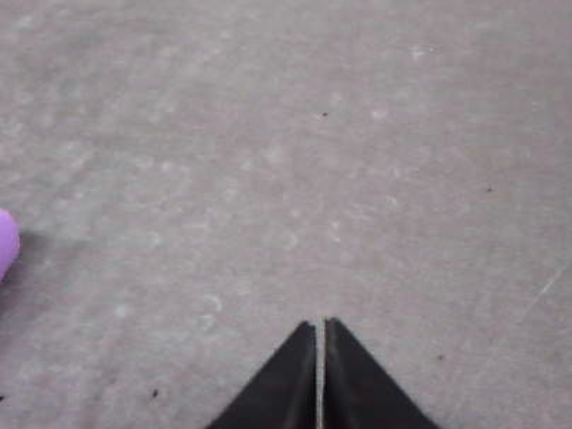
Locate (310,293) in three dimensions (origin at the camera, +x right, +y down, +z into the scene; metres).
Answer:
(0.014, 0.045, 0.366)

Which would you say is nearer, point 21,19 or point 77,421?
point 77,421

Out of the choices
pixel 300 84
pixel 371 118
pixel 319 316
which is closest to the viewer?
pixel 319 316

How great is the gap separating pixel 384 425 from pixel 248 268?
11.73 inches

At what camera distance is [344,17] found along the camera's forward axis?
57.0cm

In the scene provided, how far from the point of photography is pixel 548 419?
12.23 inches

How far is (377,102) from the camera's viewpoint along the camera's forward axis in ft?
1.589

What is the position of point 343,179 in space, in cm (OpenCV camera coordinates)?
(3.9, -2.4, 42.9)

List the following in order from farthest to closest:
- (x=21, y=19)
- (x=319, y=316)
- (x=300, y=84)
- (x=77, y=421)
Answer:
(x=21, y=19)
(x=300, y=84)
(x=319, y=316)
(x=77, y=421)

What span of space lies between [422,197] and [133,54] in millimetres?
278

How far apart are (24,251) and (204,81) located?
19.4cm

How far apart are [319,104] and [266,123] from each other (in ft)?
0.149

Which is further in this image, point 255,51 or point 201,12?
point 201,12

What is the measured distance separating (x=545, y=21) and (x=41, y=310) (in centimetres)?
46.9

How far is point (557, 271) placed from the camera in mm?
370

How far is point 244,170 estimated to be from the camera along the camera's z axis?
43.8 centimetres

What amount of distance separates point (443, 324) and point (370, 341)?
0.042m

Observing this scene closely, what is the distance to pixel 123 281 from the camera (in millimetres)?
378

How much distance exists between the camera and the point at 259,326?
13.91 inches

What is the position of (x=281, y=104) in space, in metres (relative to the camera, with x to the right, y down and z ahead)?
(-0.004, -0.085, 0.487)

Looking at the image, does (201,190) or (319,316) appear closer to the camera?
(319,316)

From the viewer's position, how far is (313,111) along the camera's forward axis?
0.480m

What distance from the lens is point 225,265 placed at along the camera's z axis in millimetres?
382
